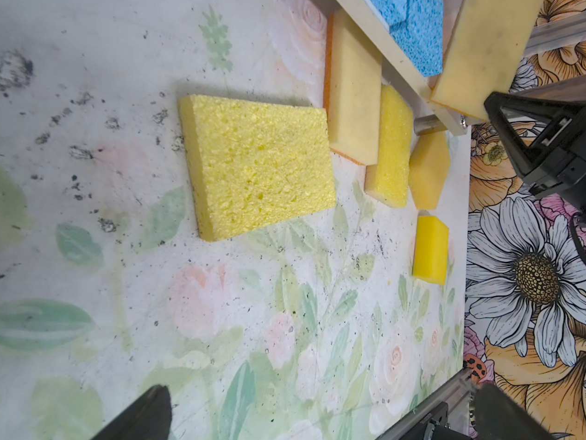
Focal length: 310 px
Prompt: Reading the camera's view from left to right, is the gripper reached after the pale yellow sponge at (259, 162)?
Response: Yes.

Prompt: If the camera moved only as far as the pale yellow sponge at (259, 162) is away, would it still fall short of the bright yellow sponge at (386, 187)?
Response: Yes.

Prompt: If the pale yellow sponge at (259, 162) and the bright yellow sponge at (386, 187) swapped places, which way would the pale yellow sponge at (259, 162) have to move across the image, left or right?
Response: Right.

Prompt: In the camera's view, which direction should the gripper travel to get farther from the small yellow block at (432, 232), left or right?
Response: Left.

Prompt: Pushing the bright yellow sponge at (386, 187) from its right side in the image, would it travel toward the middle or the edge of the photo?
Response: The middle.

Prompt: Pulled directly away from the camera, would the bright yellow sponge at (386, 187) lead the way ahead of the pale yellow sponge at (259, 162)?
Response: Yes.

